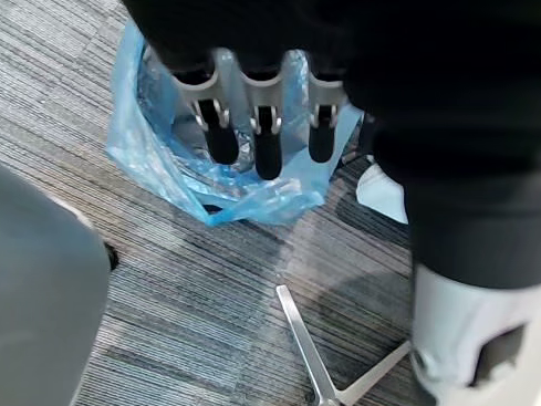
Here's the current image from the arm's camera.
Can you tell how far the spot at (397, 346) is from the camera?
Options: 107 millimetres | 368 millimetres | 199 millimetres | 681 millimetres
681 millimetres
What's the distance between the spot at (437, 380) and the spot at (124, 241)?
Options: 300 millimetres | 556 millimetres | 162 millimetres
556 millimetres
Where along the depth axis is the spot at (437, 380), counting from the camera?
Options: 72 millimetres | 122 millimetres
72 millimetres
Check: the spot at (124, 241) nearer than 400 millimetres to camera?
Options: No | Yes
No
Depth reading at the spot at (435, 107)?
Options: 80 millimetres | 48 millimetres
48 millimetres
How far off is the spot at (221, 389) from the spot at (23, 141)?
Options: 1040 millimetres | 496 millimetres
496 millimetres
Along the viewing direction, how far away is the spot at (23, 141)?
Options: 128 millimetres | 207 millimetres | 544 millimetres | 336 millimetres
544 millimetres
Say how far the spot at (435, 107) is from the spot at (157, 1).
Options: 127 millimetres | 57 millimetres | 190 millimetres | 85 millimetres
57 millimetres
